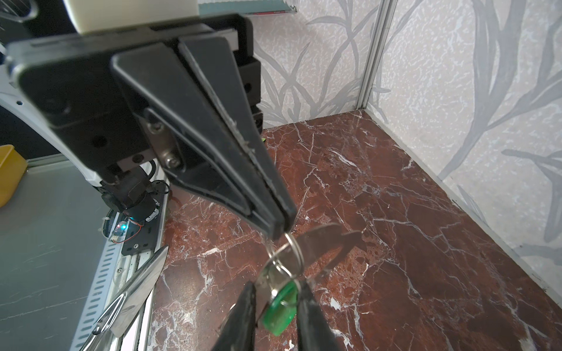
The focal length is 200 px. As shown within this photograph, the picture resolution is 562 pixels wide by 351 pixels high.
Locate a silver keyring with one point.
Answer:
[289,252]

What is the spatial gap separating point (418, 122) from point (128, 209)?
79.7 centimetres

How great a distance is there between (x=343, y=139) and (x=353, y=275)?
407 mm

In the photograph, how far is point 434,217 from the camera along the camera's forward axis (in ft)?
1.509

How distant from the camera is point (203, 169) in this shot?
10.6 centimetres

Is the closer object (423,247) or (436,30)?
(423,247)

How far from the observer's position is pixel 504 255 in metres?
0.399

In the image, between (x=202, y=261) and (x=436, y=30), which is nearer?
(x=202, y=261)

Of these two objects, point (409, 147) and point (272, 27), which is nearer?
point (272, 27)

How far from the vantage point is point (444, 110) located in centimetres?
50.8

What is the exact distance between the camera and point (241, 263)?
42.2cm

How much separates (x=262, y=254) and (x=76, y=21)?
0.416 metres

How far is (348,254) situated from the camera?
41.9 cm

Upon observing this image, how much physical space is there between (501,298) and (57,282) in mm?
867

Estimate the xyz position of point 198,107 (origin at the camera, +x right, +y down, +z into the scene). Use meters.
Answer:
(-0.027, -0.023, 0.070)

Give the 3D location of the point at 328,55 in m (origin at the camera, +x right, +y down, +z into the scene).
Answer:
(0.185, -0.384, 0.668)

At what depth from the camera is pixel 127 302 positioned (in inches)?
14.71

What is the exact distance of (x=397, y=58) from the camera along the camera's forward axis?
24.09 inches
